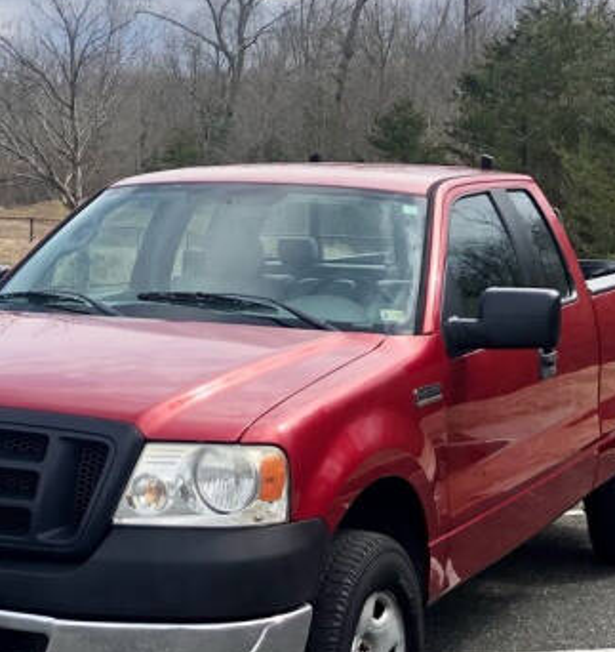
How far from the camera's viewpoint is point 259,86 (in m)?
65.0

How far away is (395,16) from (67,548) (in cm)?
6406

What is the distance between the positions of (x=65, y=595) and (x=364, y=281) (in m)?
1.72

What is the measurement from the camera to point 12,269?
5178 millimetres

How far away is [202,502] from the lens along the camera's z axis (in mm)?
3385

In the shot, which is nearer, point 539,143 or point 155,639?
point 155,639

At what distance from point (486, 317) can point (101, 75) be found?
2445 cm

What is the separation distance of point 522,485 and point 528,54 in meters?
33.3

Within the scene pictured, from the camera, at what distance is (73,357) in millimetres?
3839

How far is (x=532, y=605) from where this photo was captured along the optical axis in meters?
5.99

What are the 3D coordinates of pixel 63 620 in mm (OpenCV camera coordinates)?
(-583, 702, 3289)

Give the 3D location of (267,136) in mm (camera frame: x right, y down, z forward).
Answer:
(-1833, -8743, 62707)

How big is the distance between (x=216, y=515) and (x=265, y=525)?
13cm

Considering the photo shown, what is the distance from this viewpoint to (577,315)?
5.68 m

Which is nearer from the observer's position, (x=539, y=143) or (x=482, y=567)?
(x=482, y=567)

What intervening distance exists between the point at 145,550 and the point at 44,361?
2.40 ft

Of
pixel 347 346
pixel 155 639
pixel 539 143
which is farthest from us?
pixel 539 143

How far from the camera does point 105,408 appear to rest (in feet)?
11.3

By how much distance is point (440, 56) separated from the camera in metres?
64.2

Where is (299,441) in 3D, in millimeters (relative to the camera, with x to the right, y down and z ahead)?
(-20, 291, 3494)

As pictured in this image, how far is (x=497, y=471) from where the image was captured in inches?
189

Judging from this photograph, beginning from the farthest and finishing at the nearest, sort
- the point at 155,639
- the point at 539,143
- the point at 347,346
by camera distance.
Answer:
the point at 539,143 > the point at 347,346 > the point at 155,639

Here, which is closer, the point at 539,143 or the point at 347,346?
the point at 347,346
